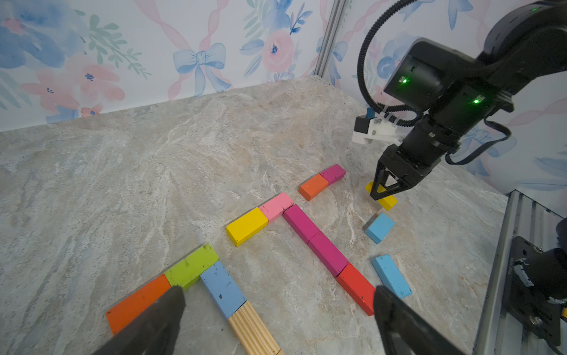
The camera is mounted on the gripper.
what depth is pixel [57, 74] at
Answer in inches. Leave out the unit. 14.3
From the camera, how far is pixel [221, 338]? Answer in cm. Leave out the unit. 22.6
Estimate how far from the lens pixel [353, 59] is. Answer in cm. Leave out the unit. 71.4
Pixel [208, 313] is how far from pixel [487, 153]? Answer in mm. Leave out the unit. 771
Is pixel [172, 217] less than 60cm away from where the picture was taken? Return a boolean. True
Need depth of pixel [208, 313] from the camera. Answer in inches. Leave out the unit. 9.4
